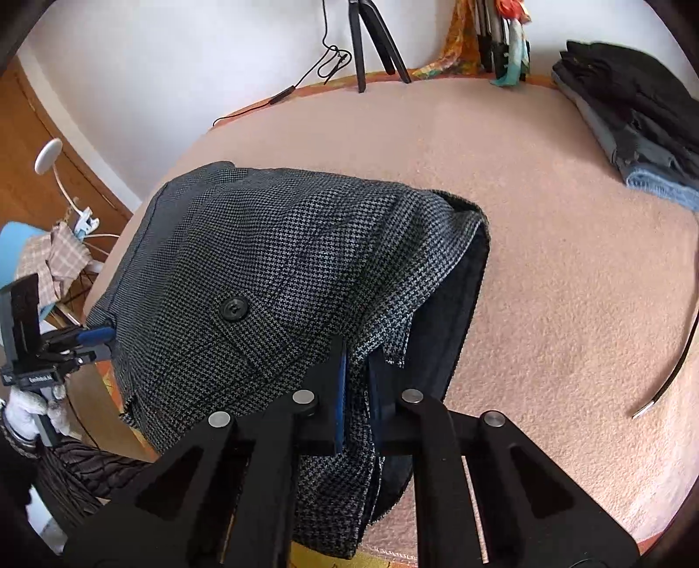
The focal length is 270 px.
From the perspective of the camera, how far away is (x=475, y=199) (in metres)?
0.18

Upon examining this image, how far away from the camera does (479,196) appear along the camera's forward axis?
0.581 ft

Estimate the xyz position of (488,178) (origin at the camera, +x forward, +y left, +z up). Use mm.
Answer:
(183, -108, 78)

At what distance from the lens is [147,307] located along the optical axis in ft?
0.60

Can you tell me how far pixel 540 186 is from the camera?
0.17 metres

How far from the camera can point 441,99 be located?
0.890 ft

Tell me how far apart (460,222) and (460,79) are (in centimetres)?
32.8

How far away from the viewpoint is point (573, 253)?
0.13 metres

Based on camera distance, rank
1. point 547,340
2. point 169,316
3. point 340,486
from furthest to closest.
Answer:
point 169,316, point 547,340, point 340,486

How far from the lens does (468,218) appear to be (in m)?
0.13

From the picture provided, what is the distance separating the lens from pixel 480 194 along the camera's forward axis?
0.18 metres

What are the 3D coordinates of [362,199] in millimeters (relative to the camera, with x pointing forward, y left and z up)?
(151, -6, 45)

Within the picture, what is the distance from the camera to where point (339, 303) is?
13.7cm

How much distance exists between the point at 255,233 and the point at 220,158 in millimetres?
315

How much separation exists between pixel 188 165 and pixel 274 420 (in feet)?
1.85

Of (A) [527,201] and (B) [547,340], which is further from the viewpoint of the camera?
(A) [527,201]

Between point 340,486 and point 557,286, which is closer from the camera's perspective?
point 340,486

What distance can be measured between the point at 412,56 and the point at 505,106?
0.24 m

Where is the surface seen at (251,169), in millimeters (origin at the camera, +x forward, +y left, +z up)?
(253, 105, 114)

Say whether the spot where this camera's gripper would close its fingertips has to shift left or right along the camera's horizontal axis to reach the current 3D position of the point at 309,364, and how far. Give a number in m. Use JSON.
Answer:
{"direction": "left", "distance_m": 0.022}

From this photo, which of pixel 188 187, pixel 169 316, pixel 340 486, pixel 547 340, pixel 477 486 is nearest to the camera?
pixel 477 486

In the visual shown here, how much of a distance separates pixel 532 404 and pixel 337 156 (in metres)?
0.27

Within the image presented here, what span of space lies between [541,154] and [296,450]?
274 mm

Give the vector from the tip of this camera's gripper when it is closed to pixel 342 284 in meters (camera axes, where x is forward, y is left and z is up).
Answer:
(0.011, 0.006, 0.033)

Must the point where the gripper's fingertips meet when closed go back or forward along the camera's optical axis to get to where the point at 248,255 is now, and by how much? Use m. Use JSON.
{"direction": "forward", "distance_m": 0.033}

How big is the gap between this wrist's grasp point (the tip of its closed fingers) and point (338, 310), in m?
0.02

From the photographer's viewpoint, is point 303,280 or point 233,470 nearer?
point 233,470
